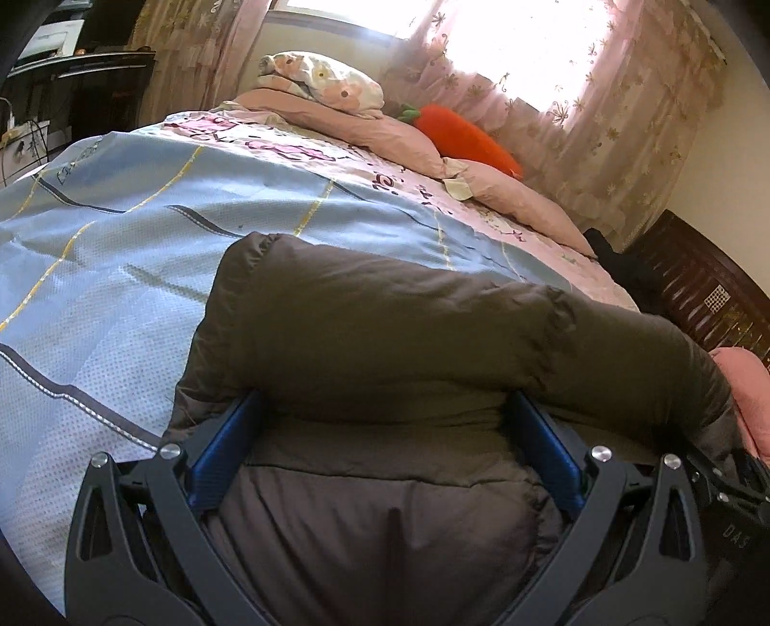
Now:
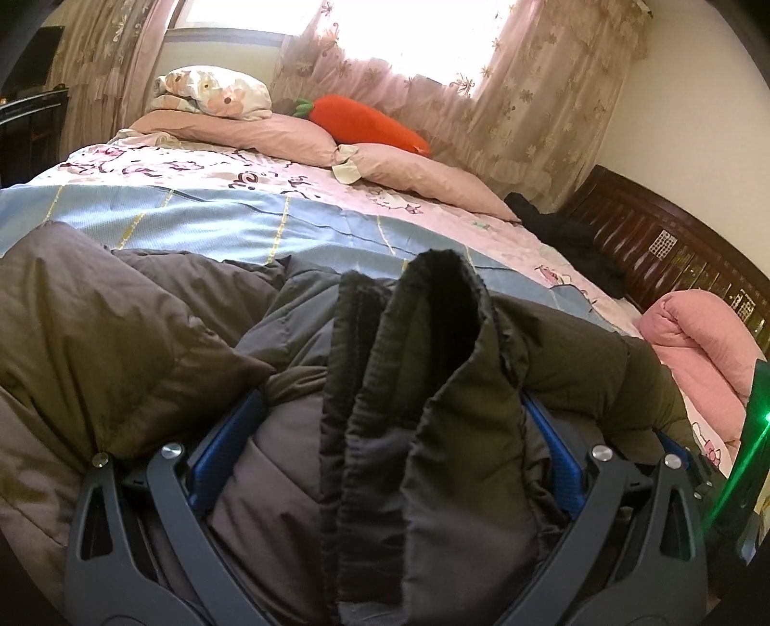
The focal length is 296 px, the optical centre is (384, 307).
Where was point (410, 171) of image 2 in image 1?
[515, 197]
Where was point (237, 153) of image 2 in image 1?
[351, 148]
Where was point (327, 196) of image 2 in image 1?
[456, 213]
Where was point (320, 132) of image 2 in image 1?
[428, 141]
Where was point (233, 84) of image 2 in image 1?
[348, 78]
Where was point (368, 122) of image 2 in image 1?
[471, 138]
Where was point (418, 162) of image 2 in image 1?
[520, 189]
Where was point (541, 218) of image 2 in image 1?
[615, 257]
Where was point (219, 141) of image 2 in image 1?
[332, 133]
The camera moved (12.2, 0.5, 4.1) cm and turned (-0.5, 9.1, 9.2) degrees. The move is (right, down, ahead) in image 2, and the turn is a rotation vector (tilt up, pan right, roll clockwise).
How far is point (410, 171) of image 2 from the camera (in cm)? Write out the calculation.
Same point in image 1: (515, 197)
Lens distortion: too large to triangulate
Depth by eye ≈ 74.7 cm
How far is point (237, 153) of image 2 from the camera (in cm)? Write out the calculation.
Same point in image 1: (351, 148)
Lens distortion: too large to triangulate
Depth by eye ≈ 60.5 cm
